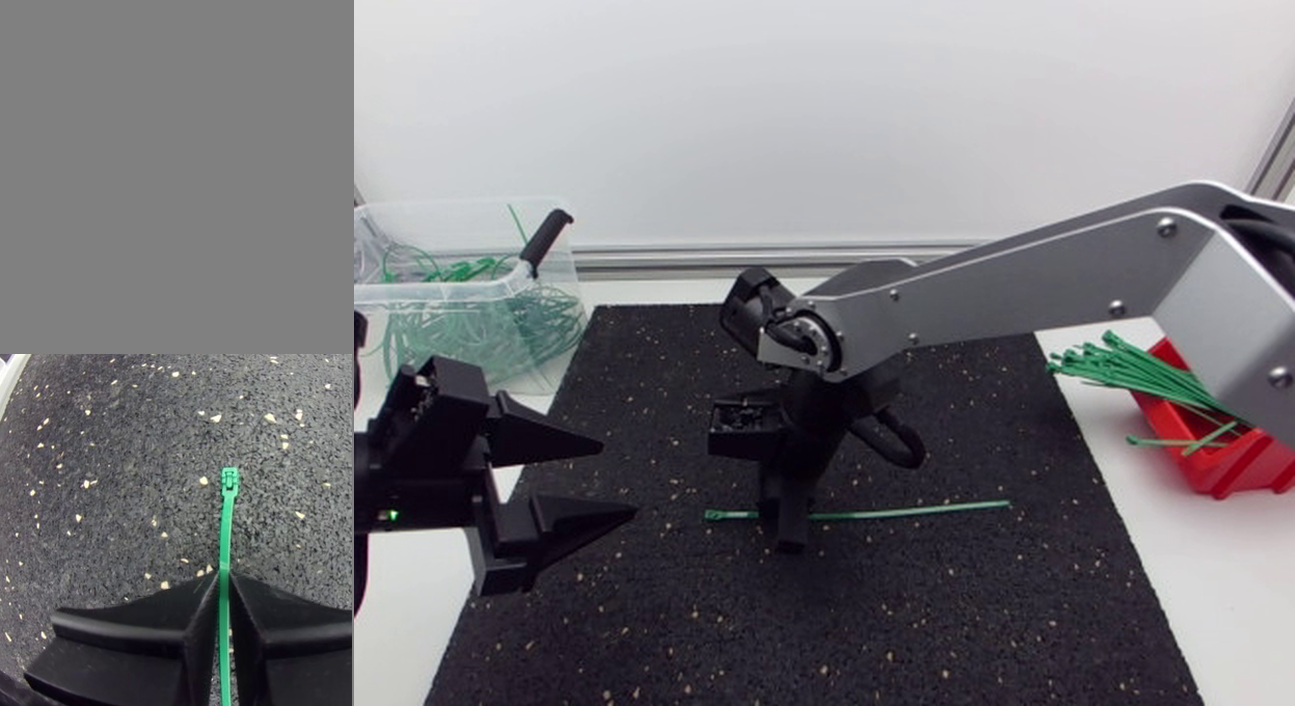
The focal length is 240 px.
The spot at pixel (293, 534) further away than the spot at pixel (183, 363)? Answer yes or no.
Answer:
No.
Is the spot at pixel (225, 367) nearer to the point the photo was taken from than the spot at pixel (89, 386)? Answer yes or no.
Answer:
Yes.
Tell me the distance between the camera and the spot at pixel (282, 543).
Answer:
11.1 centimetres.
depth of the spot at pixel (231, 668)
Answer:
11.2 centimetres.
